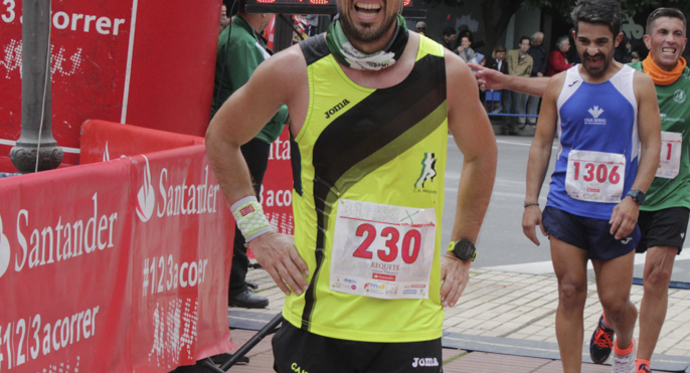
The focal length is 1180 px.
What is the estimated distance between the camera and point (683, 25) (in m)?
6.84

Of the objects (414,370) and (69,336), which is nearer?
(414,370)

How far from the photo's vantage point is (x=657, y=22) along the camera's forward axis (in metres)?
6.85

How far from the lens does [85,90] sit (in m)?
6.21

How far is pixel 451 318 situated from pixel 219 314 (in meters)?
2.33

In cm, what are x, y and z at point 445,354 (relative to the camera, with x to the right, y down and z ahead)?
(61, 103, 722)

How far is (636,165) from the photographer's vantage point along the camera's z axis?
632cm

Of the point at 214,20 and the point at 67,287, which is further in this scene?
the point at 214,20

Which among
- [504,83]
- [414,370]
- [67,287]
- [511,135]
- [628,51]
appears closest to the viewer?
[414,370]

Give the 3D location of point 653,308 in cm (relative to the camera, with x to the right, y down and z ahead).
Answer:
(172, 68, 662)

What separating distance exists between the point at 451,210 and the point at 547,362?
217 inches

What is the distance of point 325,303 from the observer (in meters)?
3.53

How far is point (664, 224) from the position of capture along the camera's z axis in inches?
264

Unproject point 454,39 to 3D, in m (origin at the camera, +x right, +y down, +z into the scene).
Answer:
(2.51, -3.38, 27.06)

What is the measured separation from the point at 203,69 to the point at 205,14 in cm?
31

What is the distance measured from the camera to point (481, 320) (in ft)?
27.1

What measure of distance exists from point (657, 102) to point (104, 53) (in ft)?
9.80

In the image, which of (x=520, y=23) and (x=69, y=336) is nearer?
(x=69, y=336)

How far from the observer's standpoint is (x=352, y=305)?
350 cm

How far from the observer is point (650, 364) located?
6.83 m

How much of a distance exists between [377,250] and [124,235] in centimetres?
202

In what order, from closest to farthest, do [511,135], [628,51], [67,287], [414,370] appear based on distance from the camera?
[414,370]
[67,287]
[511,135]
[628,51]

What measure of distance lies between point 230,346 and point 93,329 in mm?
1659
